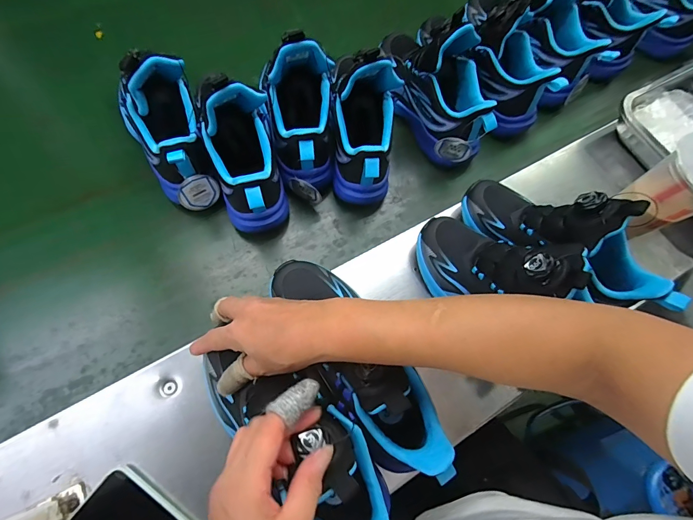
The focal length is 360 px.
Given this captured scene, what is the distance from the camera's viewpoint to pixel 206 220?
0.484 meters

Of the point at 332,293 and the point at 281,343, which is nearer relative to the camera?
the point at 281,343

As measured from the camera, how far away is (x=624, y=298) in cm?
37.3

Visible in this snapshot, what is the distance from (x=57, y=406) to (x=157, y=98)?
361mm

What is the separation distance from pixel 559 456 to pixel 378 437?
1.069 feet

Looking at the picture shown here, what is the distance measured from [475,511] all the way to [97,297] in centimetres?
46.8

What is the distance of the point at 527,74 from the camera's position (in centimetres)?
54.0

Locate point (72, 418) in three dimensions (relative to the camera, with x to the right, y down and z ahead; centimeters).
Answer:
(-27.4, 15.8, 36.1)

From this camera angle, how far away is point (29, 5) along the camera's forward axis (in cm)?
67.7

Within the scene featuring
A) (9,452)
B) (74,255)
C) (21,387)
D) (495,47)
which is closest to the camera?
(9,452)

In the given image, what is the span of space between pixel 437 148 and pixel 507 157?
15.4 cm

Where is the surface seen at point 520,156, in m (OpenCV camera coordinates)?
(0.281, -0.168, 0.586)

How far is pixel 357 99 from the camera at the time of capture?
0.465 m

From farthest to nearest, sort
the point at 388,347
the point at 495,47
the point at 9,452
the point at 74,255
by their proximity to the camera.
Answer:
the point at 495,47
the point at 74,255
the point at 9,452
the point at 388,347

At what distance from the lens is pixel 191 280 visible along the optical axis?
443mm

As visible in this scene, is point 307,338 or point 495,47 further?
point 495,47

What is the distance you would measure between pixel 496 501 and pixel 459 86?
20.41 inches

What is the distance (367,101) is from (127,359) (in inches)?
16.52

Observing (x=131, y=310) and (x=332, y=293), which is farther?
(x=131, y=310)

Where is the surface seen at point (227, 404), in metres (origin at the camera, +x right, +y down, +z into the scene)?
(-0.110, 0.134, 0.335)

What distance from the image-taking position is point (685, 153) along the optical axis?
1.313ft

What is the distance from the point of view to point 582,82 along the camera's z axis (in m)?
0.582

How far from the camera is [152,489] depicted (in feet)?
1.119
